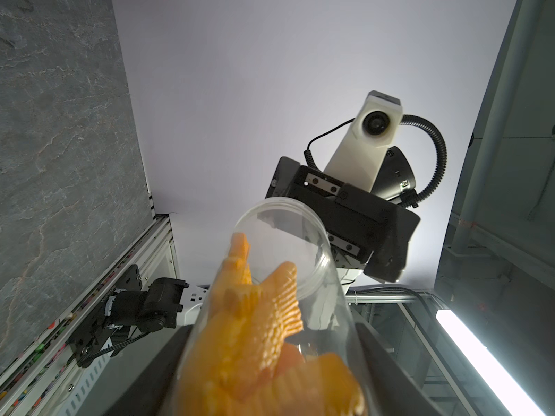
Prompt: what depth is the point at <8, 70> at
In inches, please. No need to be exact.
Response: It's 10 inches away.

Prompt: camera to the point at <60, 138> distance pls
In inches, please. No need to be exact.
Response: I'd estimate 13 inches.

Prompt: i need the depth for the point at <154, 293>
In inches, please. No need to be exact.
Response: The depth is 17 inches.

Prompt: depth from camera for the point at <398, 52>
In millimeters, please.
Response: It's about 587 millimeters away.

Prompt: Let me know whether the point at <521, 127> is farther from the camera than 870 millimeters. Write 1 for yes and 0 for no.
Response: 1

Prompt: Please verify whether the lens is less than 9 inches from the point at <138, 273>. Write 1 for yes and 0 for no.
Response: 0

